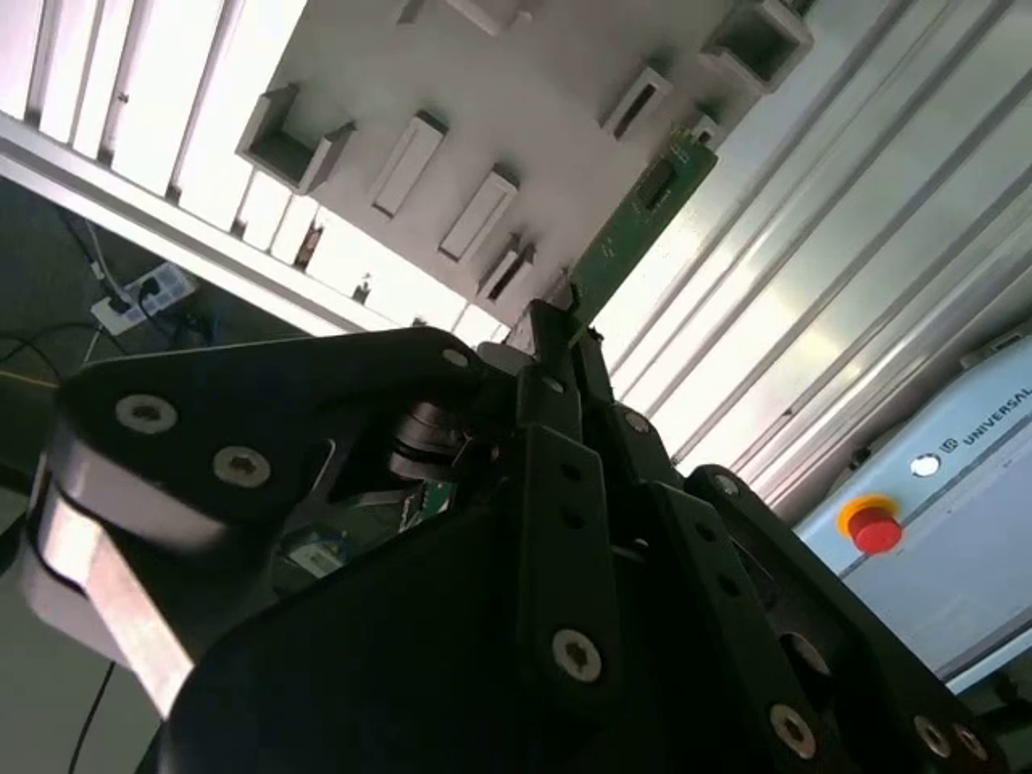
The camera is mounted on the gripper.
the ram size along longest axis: 4.6 centimetres
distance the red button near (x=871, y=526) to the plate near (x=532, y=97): 32.4 centimetres
